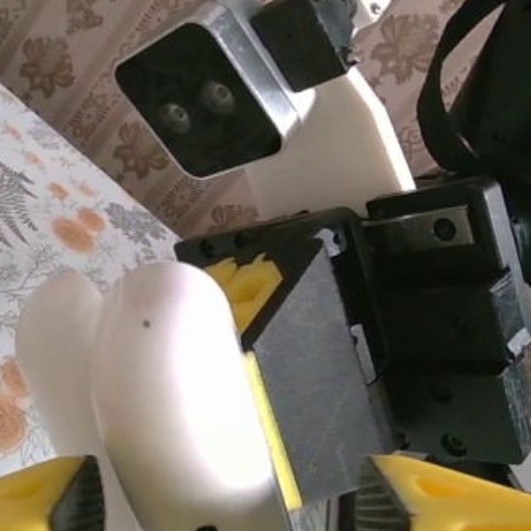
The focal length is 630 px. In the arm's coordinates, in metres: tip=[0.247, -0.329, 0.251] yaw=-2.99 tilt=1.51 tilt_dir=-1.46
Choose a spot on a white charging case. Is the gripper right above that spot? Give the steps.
White charging case: at (175, 408)
Where the gripper would land: (231, 485)
Error right in the image ≈ -0.018 m
Error up in the image ≈ -0.003 m
Image right, in the arm's axes = (cos(yaw), sin(yaw)) = (cos(-2.99), sin(-2.99)) = (-0.989, -0.151)
Image up, in the arm's axes = (-sin(yaw), cos(yaw)) = (0.151, -0.989)
Move = error right · image right + error up · image up = -0.018 · (-0.989, -0.151) + (-0.003) · (0.151, -0.989) = (0.017, 0.006) m
New position = tip + move = (0.247, -0.329) + (0.017, 0.006) = (0.264, -0.323) m
Length of the move = √(0.017² + 0.006²) = 0.018 m
Lined up (within 0.02 m)? 0.018 < 0.02, so yes
